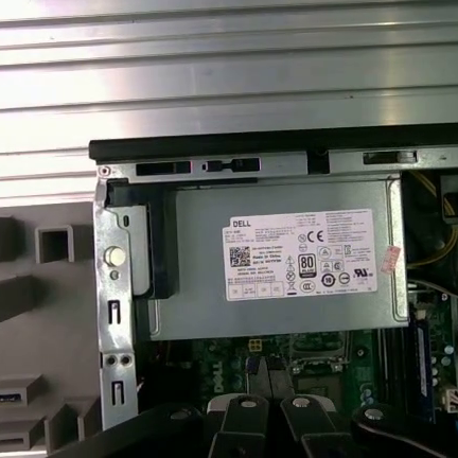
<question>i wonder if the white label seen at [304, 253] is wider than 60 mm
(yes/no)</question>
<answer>no</answer>
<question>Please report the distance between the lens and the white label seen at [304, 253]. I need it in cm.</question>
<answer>21.4 cm.</answer>
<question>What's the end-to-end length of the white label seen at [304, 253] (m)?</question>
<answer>I'd guess 0.077 m.</answer>
